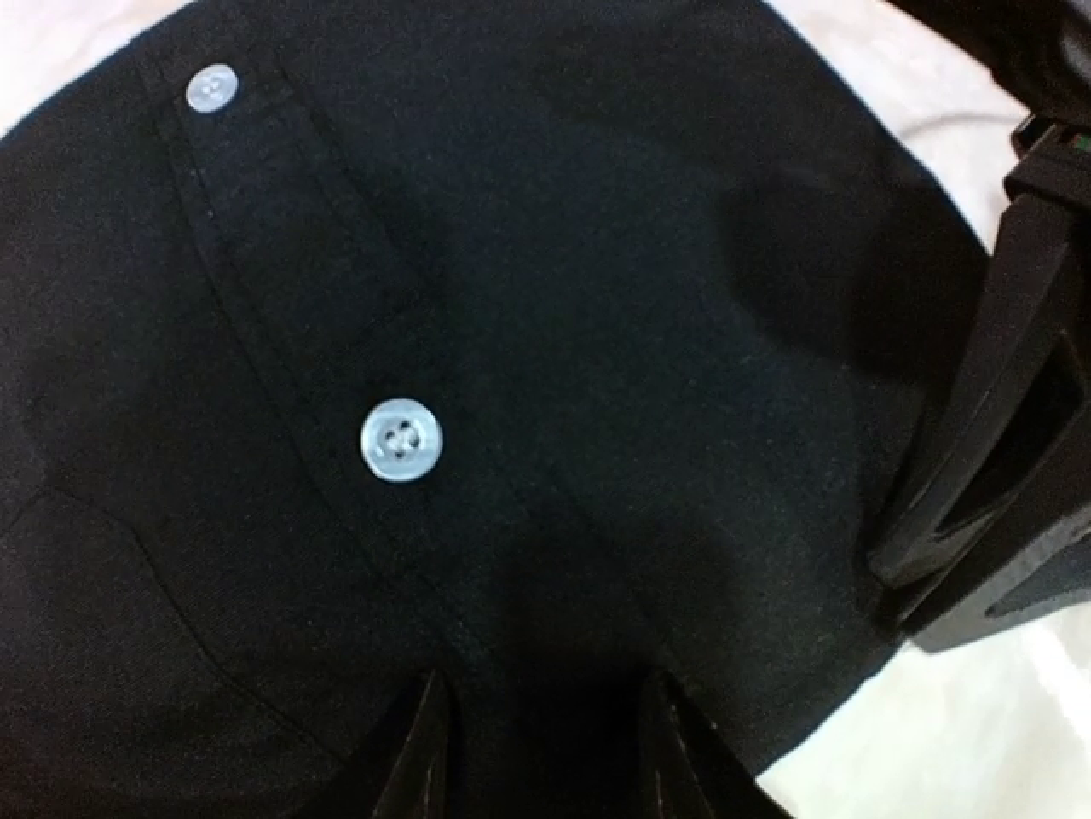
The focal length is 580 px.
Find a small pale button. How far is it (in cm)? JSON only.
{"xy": [399, 435], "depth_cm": 10.6}
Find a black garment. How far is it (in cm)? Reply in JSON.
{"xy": [619, 234], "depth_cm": 12.1}
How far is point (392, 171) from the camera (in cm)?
12.2
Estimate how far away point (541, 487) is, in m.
0.105
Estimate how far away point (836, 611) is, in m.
0.101
